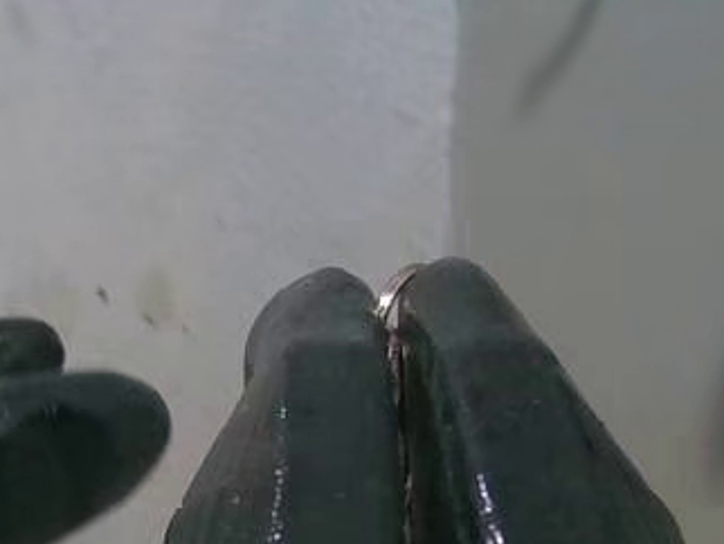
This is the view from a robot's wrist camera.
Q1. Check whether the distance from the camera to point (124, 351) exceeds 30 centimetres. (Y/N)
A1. Y

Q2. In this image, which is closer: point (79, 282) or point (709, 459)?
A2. point (709, 459)

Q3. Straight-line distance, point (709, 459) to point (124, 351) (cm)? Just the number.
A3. 24.9

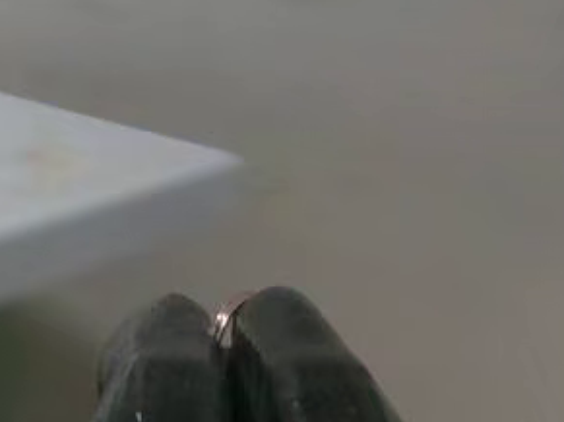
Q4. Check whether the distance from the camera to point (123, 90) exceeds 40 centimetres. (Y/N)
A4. Y

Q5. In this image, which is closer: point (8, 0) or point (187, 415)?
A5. point (187, 415)

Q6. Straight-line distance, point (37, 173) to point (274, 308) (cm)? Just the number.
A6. 48.3

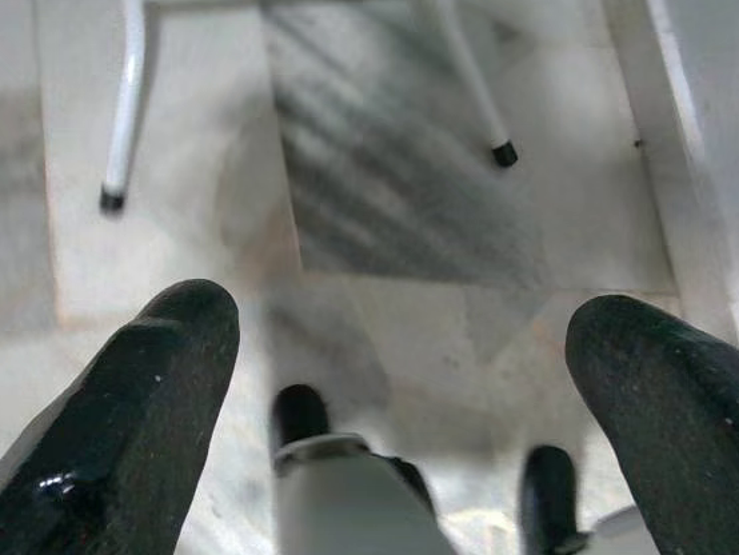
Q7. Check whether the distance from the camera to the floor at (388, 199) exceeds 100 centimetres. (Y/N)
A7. N

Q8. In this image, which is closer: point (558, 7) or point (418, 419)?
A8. point (418, 419)

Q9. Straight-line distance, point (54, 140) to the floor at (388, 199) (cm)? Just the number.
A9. 42.2

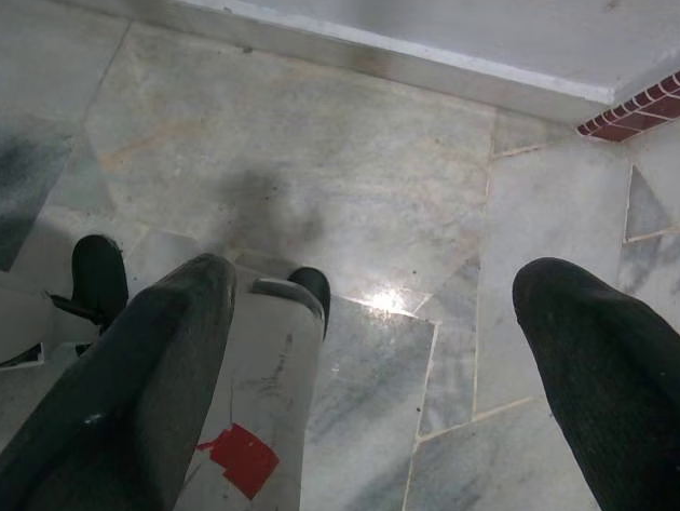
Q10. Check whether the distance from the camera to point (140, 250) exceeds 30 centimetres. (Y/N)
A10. Y

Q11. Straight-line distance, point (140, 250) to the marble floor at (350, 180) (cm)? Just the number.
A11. 31.9

